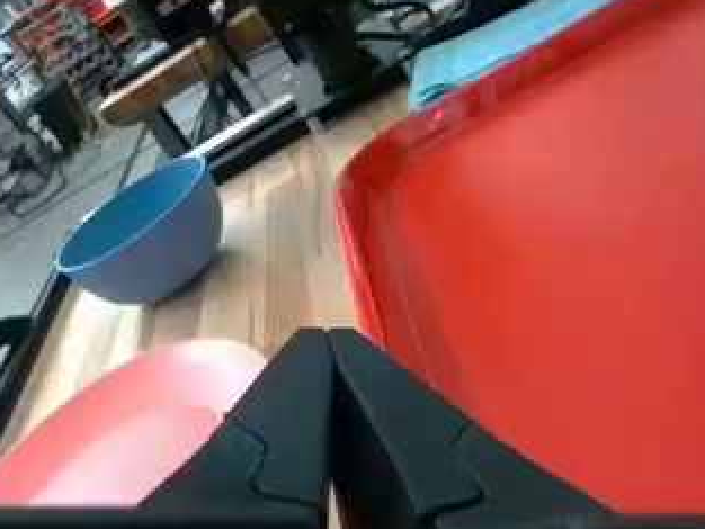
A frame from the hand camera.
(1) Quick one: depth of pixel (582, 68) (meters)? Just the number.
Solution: 0.55
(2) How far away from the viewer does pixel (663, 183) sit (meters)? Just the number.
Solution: 0.40
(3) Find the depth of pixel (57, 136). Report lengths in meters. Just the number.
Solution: 5.12
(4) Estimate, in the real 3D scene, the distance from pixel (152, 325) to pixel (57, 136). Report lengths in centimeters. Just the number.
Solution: 505
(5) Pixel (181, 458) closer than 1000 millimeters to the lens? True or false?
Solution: true
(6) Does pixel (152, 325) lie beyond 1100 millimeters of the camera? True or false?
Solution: false
